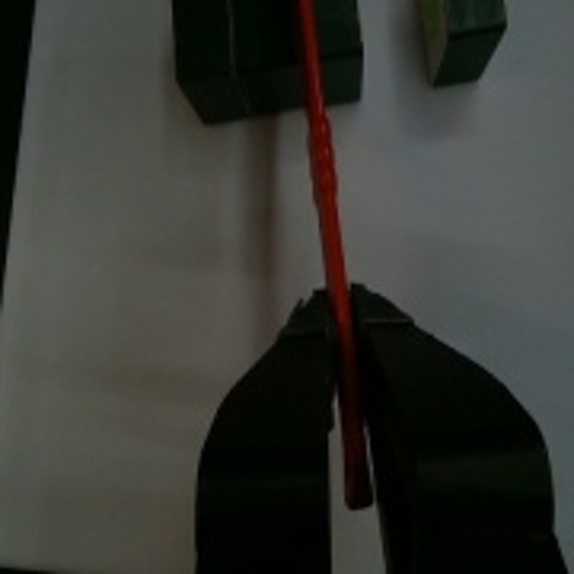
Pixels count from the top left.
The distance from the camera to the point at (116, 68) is 0.217 m.
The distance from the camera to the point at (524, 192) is 0.194 m.
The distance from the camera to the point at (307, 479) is 0.073 m.
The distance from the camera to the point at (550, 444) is 0.190 m.
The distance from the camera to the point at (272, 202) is 0.207 m.
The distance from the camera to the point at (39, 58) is 0.222 m.
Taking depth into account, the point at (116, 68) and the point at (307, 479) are 0.188 m apart.
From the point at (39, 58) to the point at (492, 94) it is 0.196 m.
